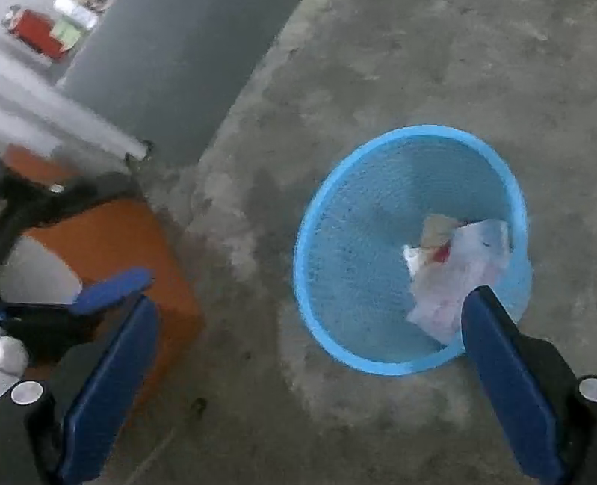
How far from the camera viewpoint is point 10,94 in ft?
3.236

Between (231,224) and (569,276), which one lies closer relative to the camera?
(569,276)

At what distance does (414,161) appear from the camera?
1.641ft

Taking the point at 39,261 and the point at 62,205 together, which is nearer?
the point at 62,205

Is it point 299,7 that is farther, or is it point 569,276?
point 299,7

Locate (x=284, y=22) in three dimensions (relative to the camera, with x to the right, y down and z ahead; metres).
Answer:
(-0.037, -0.549, 1.066)

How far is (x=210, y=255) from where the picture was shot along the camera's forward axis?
972 millimetres

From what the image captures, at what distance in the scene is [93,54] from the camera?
842mm

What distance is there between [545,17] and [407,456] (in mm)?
701

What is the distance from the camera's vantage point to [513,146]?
59.9 cm

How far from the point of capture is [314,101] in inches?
35.98

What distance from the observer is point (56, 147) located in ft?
3.696

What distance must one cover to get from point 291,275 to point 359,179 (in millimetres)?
330

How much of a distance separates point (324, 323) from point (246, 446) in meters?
0.402

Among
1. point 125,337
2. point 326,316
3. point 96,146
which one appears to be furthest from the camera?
point 96,146

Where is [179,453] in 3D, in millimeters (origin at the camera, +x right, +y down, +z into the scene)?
(-237, 434, 844)

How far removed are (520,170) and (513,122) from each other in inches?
3.16

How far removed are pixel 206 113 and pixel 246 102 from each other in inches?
4.01

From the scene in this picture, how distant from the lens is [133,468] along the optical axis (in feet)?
3.037

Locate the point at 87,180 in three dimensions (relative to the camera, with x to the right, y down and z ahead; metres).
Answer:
(-0.110, -0.030, 0.221)

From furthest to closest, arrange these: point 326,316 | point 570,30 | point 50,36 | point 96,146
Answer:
point 96,146 > point 50,36 > point 570,30 > point 326,316

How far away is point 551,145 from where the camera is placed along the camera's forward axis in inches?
22.02

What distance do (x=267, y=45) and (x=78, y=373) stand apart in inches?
43.75
